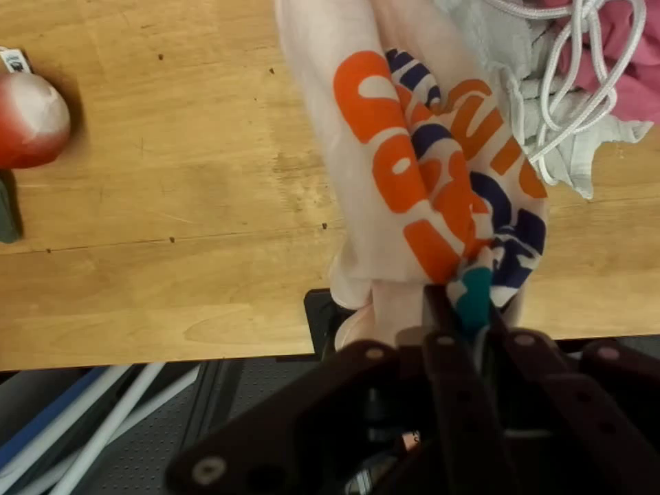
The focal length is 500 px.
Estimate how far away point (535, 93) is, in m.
0.372
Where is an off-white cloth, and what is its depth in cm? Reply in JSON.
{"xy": [579, 155], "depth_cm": 39.4}
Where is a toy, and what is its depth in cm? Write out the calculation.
Location: (13, 124)
Edges: (5, 73), (14, 168)
Size in pixels = sqrt((14 - 5)^2 + (168 - 73)^2) = 95 px
Physical size: about 7.3 cm
Distance = focal length * physical size / size in pixels = 500 * 7.3 / 95 = 38.4 cm
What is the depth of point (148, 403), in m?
1.281
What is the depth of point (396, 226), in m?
0.168
